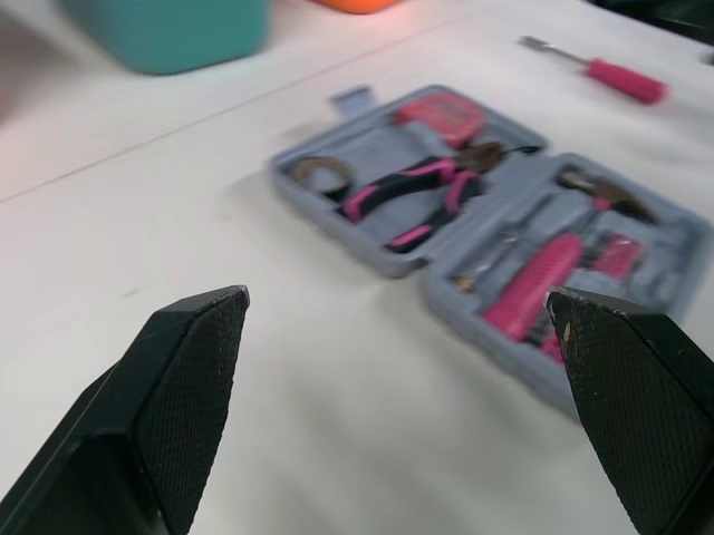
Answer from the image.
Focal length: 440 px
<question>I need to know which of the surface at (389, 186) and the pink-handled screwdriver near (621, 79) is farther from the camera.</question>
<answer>My answer is the pink-handled screwdriver near (621, 79).</answer>
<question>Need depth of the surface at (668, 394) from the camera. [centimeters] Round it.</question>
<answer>The surface at (668, 394) sits about 6 centimeters away.</answer>
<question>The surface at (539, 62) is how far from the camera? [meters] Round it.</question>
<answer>Roughly 0.50 meters.</answer>
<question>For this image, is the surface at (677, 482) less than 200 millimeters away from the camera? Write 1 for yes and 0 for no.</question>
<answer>1</answer>
